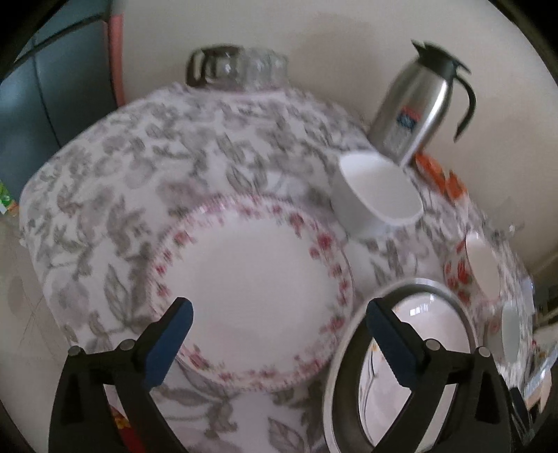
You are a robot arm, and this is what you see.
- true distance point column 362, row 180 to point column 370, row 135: 19.4 cm
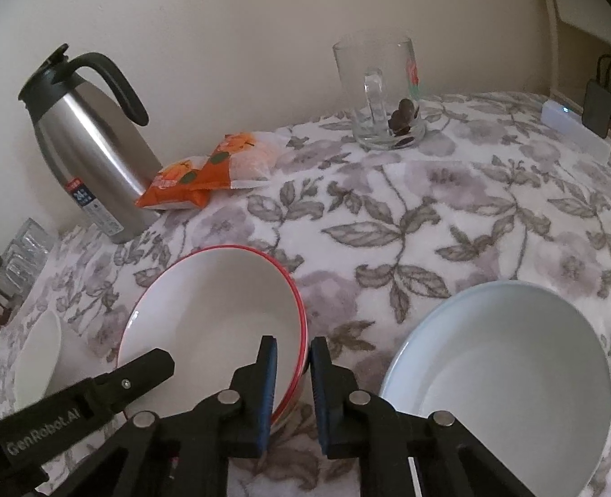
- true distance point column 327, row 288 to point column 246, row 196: 14.9 cm
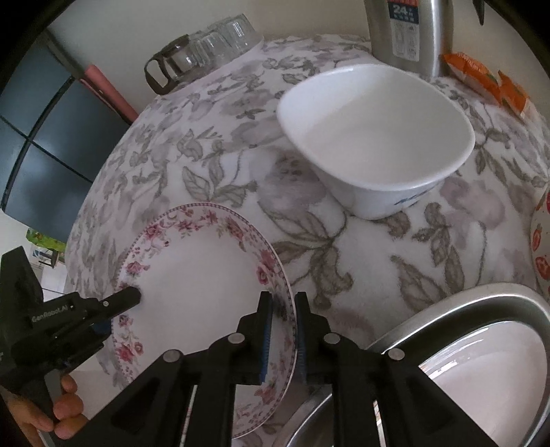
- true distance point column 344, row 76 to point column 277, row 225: 12.6 cm
